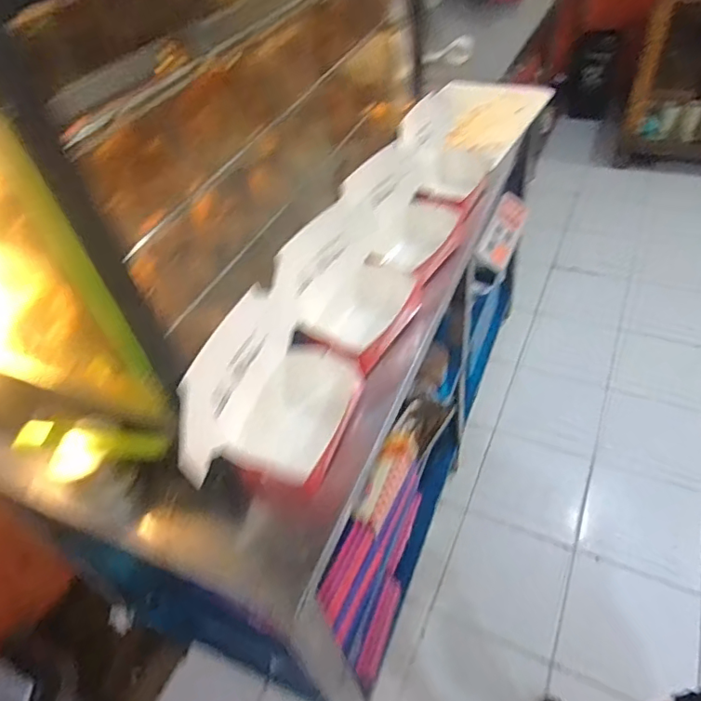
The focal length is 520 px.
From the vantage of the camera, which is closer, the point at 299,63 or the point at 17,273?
the point at 17,273

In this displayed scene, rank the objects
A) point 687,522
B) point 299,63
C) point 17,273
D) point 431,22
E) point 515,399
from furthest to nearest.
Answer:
point 431,22
point 515,399
point 687,522
point 299,63
point 17,273

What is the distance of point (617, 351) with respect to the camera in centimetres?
192.2

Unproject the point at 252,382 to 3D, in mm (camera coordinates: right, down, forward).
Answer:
(-134, 44, 717)

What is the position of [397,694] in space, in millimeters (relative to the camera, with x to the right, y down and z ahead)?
(112, 819, 1251)

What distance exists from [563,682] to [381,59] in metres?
1.468

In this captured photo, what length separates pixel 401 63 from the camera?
1.025 m

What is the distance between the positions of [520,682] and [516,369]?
1.033m

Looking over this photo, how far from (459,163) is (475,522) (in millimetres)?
1003

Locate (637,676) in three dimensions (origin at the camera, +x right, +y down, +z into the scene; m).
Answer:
(0.697, 0.792, 1.275)

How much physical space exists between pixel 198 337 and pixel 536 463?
4.307 feet

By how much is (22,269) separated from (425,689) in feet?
4.141

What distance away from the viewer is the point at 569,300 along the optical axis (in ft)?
6.644

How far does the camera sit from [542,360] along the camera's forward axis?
196.5cm

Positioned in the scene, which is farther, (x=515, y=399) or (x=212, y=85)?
(x=515, y=399)

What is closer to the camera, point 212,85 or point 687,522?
point 212,85

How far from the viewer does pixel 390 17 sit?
959mm

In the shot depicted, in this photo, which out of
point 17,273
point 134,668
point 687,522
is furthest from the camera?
point 687,522

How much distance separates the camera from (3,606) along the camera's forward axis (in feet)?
4.180

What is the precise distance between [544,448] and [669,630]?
558 mm

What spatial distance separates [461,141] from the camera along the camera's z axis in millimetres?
1285

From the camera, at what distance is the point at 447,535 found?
1516 millimetres

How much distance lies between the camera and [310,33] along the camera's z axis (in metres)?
0.813
